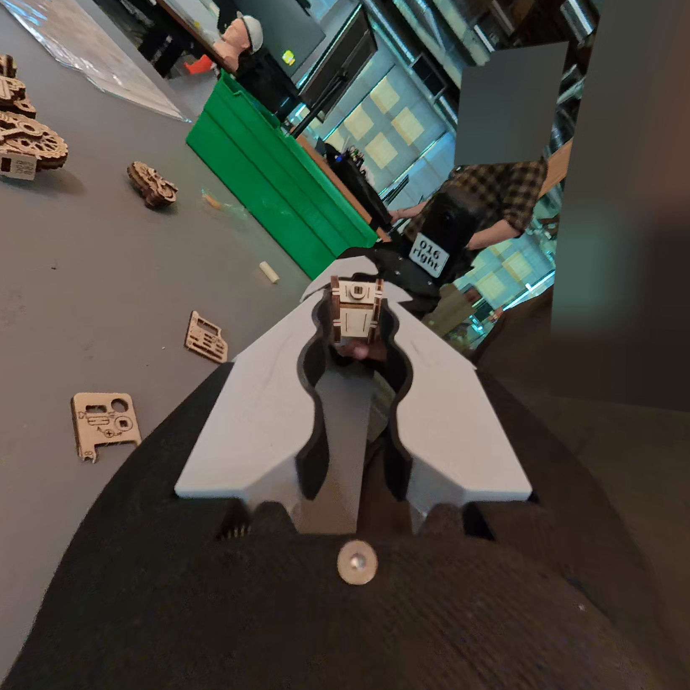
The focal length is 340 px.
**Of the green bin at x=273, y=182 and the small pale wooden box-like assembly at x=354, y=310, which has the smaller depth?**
The small pale wooden box-like assembly sits closer.

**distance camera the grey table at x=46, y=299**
Estimated at 6.5 inches.

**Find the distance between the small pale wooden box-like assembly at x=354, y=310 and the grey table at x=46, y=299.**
Roughly 5.7 inches in a straight line.

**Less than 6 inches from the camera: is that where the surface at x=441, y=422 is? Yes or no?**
Yes

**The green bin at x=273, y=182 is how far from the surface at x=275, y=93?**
They're about 122.7 inches apart.

